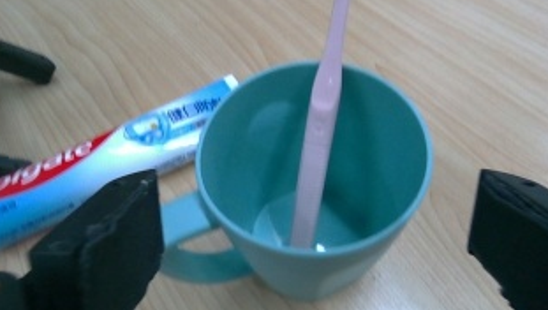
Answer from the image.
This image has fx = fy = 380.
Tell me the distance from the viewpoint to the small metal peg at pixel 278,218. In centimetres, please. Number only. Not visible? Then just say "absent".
absent

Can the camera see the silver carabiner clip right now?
No.

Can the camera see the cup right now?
Yes.

